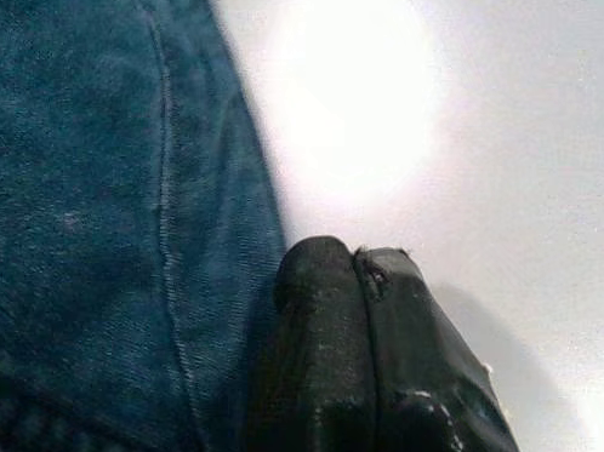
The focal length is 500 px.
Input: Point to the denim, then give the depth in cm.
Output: <63, 176>, 8.9 centimetres
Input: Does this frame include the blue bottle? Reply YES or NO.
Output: NO
